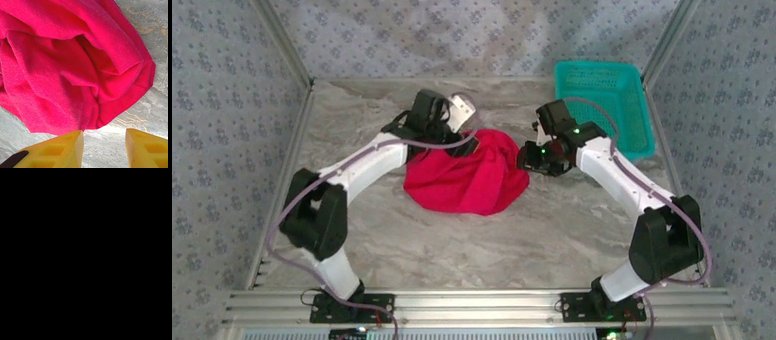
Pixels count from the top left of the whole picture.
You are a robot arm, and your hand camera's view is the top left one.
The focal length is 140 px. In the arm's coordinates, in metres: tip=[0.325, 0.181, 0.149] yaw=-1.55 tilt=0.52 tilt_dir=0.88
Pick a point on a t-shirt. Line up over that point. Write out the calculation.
T-shirt: at (61, 70)
Spot straight below the gripper: (135, 100)
Offset right in the picture ~ -0.047 m
Offset up in the picture ~ 0.045 m
Picture right, in the arm's axes = (cos(yaw), sin(yaw)) = (cos(-1.55), sin(-1.55)) = (0.021, -1.000)
Picture up, in the arm's axes = (-sin(yaw), cos(yaw)) = (1.000, 0.021)
Move = offset right * picture right + offset up * picture up = -0.047 * (0.021, -1.000) + 0.045 * (1.000, 0.021) = (0.044, 0.048) m
Goal = tip + move = (0.325, 0.181) + (0.044, 0.048) = (0.369, 0.229) m
Distance to move = sqrt(0.044**2 + 0.048**2) = 0.065 m
Lined up before the move (within 0.02 m)? 0.065 >= 0.02, so no
